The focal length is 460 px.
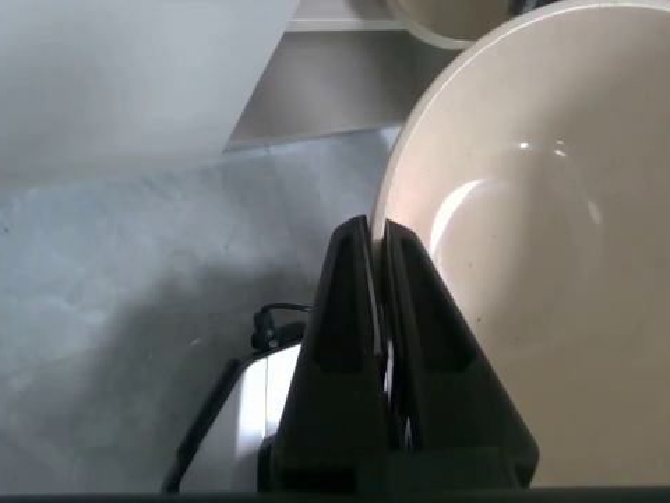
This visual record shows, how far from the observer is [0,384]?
613mm

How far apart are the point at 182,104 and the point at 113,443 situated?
19.99 inches

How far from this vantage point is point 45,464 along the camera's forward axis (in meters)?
0.621

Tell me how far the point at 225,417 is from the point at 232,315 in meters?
0.275

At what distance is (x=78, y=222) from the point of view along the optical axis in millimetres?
680

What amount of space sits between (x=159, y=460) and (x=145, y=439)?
0.127ft

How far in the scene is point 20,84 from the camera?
32.0cm

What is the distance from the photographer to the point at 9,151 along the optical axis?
0.430m

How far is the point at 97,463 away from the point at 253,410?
317 mm

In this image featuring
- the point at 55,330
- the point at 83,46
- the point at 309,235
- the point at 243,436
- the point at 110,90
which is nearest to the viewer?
the point at 83,46

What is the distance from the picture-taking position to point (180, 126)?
0.498m

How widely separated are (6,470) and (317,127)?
64.8 cm

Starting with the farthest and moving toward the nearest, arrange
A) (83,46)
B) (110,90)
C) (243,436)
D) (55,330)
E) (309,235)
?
(309,235), (55,330), (243,436), (110,90), (83,46)

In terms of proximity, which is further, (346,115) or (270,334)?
(346,115)

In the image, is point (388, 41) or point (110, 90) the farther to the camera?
point (388, 41)

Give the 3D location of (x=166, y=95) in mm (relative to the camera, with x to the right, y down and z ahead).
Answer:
(-154, -142, 416)

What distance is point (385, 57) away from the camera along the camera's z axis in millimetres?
769

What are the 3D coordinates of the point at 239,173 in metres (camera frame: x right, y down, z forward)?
(-0.167, -0.135, 0.797)

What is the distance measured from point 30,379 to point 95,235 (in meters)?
0.220

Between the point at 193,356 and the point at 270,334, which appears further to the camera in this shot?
the point at 193,356

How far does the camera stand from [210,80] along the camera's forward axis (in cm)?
41.2

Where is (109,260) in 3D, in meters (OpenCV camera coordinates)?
(-0.343, 0.014, 0.691)

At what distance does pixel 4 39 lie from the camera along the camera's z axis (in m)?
0.265
